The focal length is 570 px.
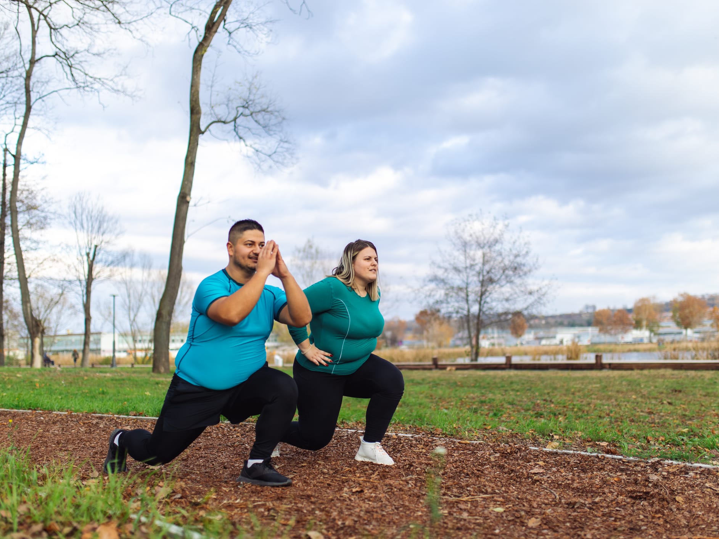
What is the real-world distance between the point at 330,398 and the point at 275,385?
0.69 metres

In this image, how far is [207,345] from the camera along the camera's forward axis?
11.8 ft

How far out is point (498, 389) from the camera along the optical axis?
12697mm

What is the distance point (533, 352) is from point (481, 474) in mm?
29232

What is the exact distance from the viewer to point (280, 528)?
9.23 feet

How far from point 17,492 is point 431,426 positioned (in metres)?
4.17

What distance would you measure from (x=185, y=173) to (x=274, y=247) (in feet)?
44.2

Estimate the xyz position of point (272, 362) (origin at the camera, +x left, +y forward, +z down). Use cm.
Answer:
(462, 3056, 496)

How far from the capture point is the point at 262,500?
3247mm

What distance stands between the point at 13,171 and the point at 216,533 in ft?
73.3

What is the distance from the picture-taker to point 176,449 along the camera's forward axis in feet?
12.1

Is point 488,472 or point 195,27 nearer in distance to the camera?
point 488,472

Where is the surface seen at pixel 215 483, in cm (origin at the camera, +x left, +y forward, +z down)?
(92, 368, 137)

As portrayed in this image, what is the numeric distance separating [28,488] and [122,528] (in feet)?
3.25

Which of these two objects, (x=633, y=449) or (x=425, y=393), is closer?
(x=633, y=449)

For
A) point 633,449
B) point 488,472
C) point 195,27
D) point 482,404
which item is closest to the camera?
point 488,472

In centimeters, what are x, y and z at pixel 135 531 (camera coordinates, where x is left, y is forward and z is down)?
(94, 242, 111)

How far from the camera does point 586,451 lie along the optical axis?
5086 millimetres

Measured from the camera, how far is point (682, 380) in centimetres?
1396

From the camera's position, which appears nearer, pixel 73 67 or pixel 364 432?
pixel 364 432

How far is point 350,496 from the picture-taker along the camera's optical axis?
3409mm

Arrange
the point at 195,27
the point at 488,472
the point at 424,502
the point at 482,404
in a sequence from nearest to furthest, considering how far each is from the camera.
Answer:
the point at 424,502
the point at 488,472
the point at 482,404
the point at 195,27

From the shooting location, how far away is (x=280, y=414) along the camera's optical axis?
3641 millimetres
